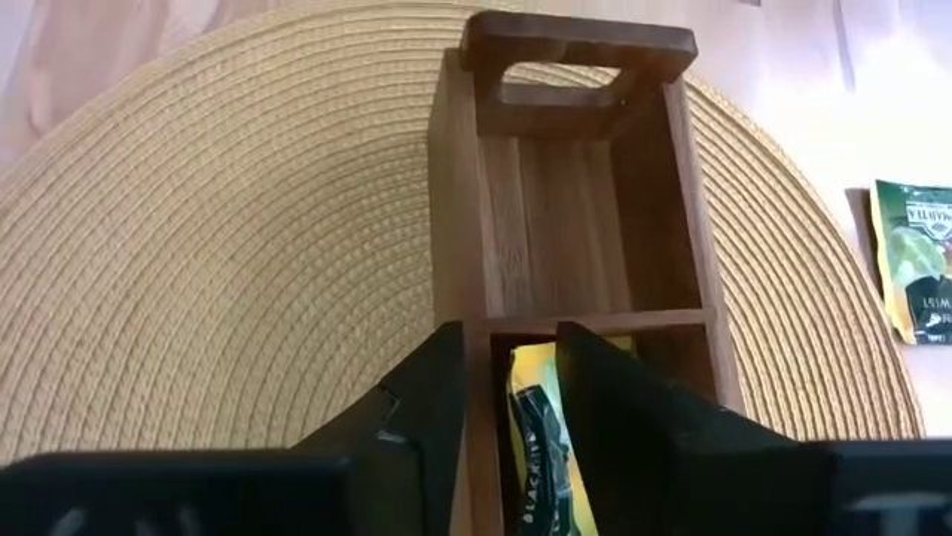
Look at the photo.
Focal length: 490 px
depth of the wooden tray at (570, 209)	17 centimeters
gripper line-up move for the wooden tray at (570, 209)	2 centimeters right, then 1 centimeter up
